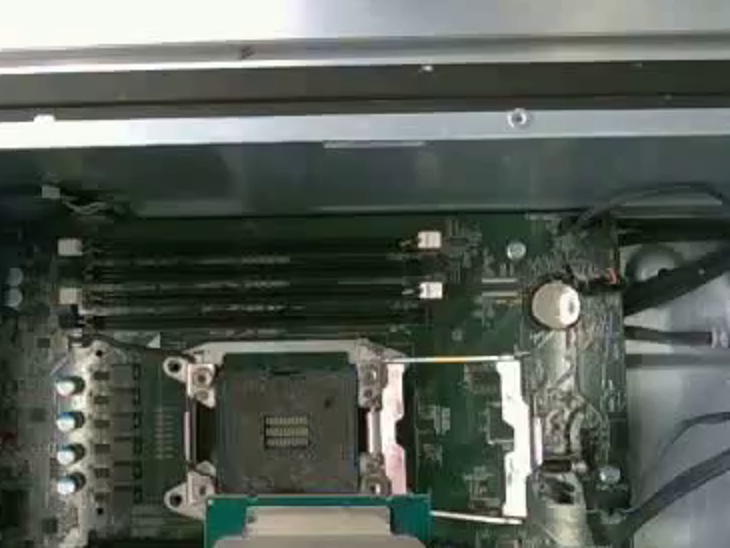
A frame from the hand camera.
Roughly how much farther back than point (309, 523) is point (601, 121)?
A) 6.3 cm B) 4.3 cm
B
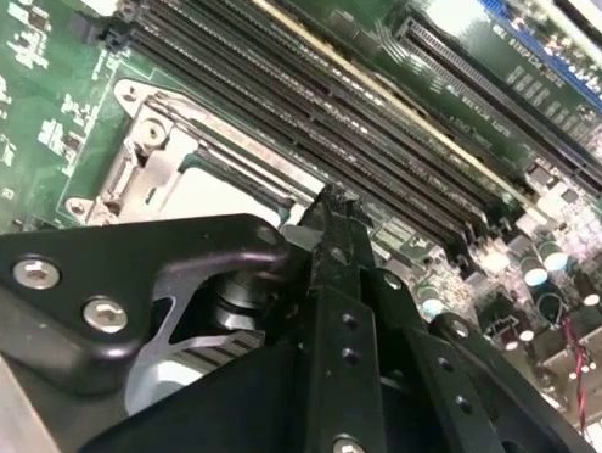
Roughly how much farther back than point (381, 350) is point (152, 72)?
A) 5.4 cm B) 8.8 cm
A
